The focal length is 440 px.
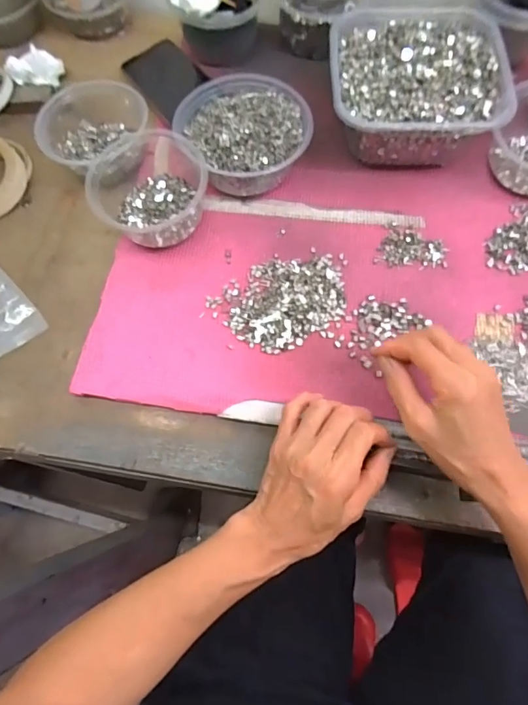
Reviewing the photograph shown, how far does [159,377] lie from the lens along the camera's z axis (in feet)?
1.353

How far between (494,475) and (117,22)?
673mm

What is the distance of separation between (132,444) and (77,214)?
0.886 ft

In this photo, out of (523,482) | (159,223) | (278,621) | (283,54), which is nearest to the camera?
(523,482)

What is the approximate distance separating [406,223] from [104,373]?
33.7 cm

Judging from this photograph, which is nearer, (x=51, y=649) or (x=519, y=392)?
(x=51, y=649)

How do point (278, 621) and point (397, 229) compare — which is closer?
point (397, 229)

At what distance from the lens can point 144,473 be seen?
394mm

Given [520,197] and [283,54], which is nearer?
[520,197]

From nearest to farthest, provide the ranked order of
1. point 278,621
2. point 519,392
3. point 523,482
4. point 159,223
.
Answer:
point 523,482 < point 519,392 < point 159,223 < point 278,621

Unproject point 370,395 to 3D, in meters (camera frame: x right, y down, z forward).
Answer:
(0.095, 0.039, 0.396)

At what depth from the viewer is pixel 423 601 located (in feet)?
1.713

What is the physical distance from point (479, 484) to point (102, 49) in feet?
2.206

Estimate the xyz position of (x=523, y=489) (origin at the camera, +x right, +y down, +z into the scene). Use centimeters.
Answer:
(17.2, 9.1, 29.4)

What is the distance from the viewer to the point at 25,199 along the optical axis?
496 mm

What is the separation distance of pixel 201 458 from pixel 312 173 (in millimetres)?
325

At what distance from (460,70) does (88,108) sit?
0.406 m

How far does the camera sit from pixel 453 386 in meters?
0.296

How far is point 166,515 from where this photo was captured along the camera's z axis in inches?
42.56

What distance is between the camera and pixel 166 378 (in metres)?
0.412

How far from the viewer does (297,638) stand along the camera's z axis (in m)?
0.507

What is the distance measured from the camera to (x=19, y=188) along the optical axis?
49.0 cm

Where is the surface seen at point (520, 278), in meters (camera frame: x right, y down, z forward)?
(0.253, -0.073, 0.439)
